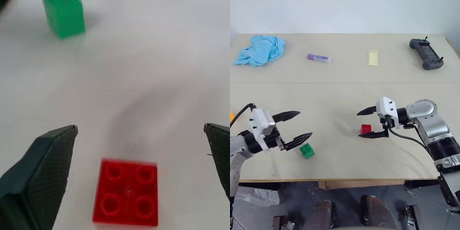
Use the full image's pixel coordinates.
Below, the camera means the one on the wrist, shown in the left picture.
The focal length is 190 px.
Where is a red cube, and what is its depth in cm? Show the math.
Location: (127, 198)
Edge pixels: (96, 190), (158, 194)
Span in the image = √((158 − 96)² + (194 − 190)²) = 62 px
Real span ≈ 3.3 cm
Depth = focal length × real span ÷ span in the image = 190 × 3.3 ÷ 62 = 10.1 cm
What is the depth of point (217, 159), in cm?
9.2
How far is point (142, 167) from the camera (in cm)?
10.8
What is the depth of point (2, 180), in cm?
5.8
